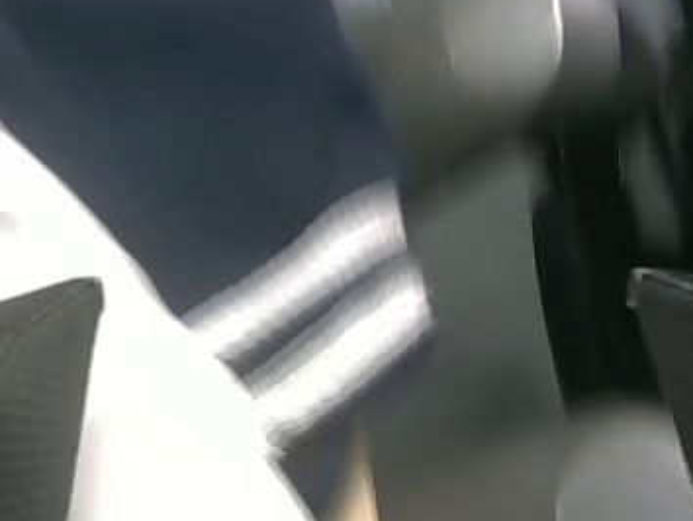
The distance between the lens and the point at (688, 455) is 9 cm.
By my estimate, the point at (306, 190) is 18 cm from the camera.
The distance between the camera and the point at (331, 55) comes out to 19 cm.
